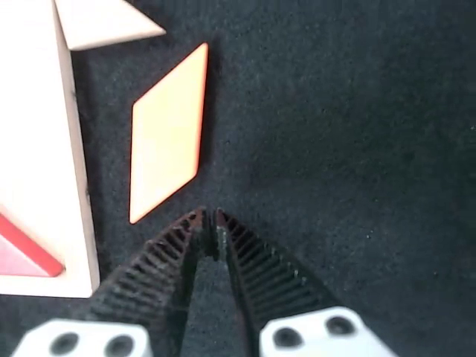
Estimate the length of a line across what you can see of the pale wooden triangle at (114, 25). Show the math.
Actual span ≈ 3.5 cm
Endpoints: (61, 25), (158, 25)
Apparent span = 158 − 61 = 97 px
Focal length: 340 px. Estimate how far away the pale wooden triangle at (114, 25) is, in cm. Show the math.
Distance from the camera = focal length × actual span / apparent span = 340 × 3.5 / 97 = 12.3 cm
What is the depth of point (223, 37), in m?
0.128
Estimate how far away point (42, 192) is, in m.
0.144
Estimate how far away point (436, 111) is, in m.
0.133
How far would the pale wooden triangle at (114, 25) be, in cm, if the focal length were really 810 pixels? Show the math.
Distance from the camera = focal length × actual span / apparent span = 810 × 3.5 / 97 = 29.2 cm
